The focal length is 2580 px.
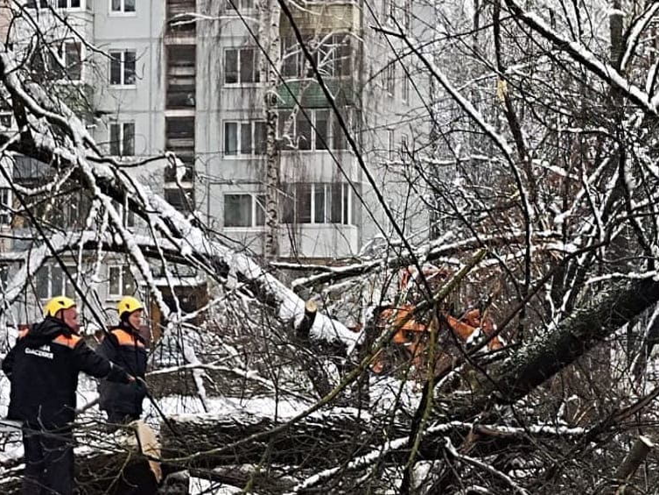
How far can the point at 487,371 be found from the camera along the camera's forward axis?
10672 millimetres

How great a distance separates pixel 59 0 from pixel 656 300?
3109 mm

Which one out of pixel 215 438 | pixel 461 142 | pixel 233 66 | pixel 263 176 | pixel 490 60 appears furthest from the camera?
pixel 233 66

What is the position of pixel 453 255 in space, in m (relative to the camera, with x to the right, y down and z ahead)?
(0.72, 0.05, 15.02)

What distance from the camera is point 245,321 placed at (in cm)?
1326

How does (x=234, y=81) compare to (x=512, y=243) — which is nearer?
(x=512, y=243)

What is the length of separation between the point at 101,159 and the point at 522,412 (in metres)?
2.84

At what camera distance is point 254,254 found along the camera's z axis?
47.2ft

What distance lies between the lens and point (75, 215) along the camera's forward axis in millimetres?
13033

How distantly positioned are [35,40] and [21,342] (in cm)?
510

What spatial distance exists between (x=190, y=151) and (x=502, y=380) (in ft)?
165

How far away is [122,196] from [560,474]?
13.0 feet

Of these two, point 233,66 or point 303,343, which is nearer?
point 303,343

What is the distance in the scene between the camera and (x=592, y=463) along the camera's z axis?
9.47 meters

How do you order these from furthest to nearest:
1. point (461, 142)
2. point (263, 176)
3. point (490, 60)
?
point (263, 176), point (461, 142), point (490, 60)

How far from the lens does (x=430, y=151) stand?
17133mm

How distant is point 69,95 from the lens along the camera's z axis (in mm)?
12377

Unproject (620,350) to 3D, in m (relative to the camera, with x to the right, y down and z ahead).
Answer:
(1.32, 0.46, 11.66)

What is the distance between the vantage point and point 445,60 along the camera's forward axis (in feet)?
52.9

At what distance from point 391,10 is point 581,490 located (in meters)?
4.52

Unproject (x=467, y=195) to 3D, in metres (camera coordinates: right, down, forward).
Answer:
(0.83, -0.31, 15.47)

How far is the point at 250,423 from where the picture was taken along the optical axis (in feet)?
38.2

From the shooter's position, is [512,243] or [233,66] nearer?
[512,243]
